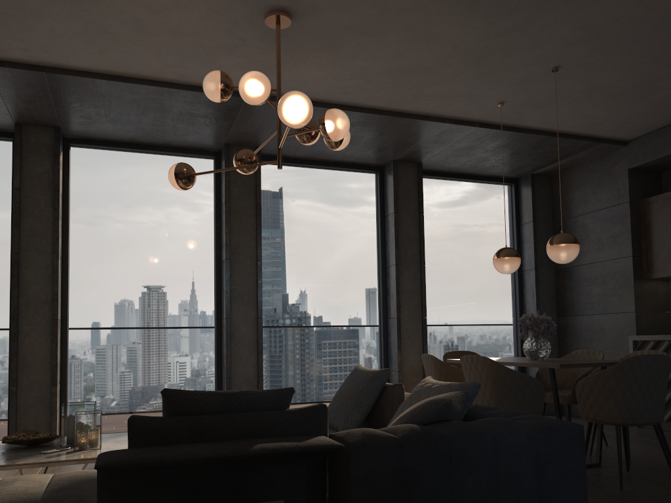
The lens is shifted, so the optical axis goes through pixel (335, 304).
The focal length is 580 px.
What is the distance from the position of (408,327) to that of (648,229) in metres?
2.76

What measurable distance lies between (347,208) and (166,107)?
2.40 meters

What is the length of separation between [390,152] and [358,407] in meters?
3.63

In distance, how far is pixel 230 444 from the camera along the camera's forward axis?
2.12 meters

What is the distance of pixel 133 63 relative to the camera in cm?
433

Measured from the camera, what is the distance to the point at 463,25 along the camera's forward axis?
3896mm

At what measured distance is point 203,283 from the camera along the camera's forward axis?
20.0 feet

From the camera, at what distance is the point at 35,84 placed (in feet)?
14.9

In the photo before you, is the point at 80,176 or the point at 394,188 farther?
the point at 394,188

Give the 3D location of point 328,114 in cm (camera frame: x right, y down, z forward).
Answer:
(-4, -112, 343)

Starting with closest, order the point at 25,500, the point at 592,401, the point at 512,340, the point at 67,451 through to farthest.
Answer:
1. the point at 25,500
2. the point at 67,451
3. the point at 592,401
4. the point at 512,340

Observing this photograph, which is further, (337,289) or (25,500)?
(337,289)

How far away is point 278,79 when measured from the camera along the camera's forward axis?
3711 mm

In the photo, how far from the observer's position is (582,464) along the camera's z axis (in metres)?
2.48

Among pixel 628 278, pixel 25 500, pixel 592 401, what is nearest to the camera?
pixel 25 500

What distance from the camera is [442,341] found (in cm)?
701

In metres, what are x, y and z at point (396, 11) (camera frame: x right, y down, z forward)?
(0.39, -1.88, 3.71)

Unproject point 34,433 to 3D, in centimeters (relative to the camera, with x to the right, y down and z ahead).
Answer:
(-201, 86, 386)

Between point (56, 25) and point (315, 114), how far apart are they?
220 cm

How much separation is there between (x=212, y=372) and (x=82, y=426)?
8.39 ft

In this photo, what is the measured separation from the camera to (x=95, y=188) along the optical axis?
228 inches

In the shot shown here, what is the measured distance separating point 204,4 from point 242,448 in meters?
2.87
